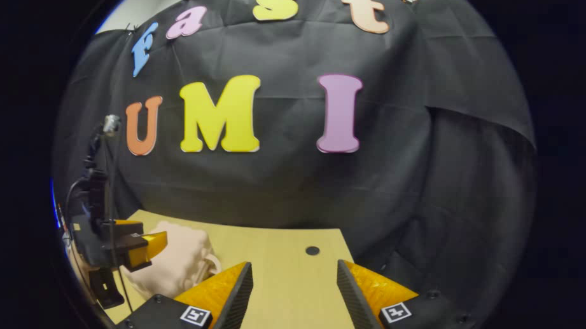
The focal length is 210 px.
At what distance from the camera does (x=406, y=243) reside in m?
0.836

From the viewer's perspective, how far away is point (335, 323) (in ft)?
1.126

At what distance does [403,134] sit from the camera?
2.401ft

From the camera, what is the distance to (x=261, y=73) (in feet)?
2.154

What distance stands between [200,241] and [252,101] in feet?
1.812

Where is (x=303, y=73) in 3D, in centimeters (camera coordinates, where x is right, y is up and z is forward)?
(3.7, 37.0, 64.8)

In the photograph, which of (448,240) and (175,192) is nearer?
(448,240)

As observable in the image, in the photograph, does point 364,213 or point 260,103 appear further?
point 364,213

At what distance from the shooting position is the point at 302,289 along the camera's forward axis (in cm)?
47.8

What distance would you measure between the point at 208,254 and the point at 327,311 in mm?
390

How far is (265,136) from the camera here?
27.55 inches

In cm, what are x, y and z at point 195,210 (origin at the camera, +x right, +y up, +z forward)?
(-44.6, -23.1, 81.0)

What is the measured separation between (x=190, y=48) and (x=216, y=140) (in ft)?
1.609

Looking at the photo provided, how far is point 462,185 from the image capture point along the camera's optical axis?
586 mm

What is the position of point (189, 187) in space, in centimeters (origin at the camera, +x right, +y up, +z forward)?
(-44.6, -10.5, 78.1)

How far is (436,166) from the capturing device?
2.374 ft

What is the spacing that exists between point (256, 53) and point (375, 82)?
1.528ft

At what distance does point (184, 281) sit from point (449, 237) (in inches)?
38.37

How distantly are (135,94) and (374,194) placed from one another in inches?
48.97

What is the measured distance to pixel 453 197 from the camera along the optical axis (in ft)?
2.040
